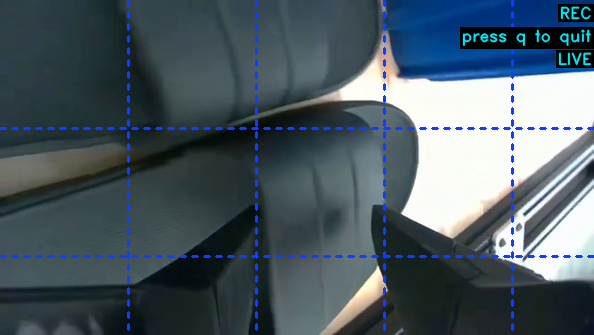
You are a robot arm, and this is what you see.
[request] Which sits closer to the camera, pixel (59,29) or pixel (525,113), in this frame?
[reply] pixel (59,29)
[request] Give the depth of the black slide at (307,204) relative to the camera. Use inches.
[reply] 4.4
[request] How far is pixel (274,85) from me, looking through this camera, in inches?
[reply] 5.0
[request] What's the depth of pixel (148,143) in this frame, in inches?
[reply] 4.5
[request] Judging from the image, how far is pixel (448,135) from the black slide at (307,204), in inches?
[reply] 6.4
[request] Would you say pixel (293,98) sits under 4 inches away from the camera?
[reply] No.
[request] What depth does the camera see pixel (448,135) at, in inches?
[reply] 8.9
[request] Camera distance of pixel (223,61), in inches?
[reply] 4.3
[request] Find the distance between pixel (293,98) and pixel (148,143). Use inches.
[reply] 2.6
